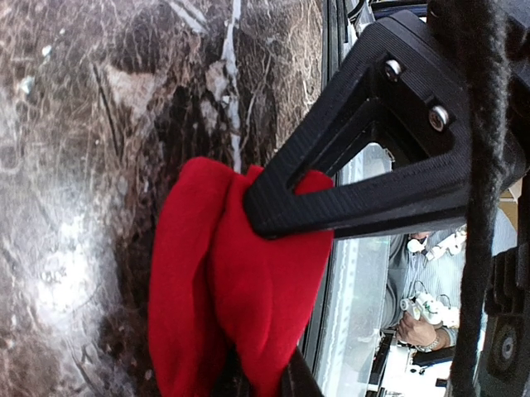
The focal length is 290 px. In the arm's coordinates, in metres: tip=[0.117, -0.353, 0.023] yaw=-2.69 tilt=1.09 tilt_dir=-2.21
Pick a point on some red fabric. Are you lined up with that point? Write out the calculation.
Red fabric: at (228, 287)
Where the gripper would land if lowered straight down: (235, 339)
Gap right in the image ~ -0.020 m
Gap up in the image ~ 0.027 m
Image right, in the arm's axes = (cos(yaw), sin(yaw)) = (cos(-2.69), sin(-2.69)) = (-0.900, -0.436)
Image up, in the arm's axes = (-sin(yaw), cos(yaw)) = (0.436, -0.900)
Move = gap right * image right + gap up * image up = -0.020 * (-0.900, -0.436) + 0.027 * (0.436, -0.900) = (0.030, -0.016) m
Target = tip + move = (0.117, -0.353) + (0.030, -0.016) = (0.147, -0.369) m
Length of the move = sqrt(0.030**2 + (-0.016)**2) = 0.034 m
Lined up (within 0.02 m)? 0.034 >= 0.02, so no
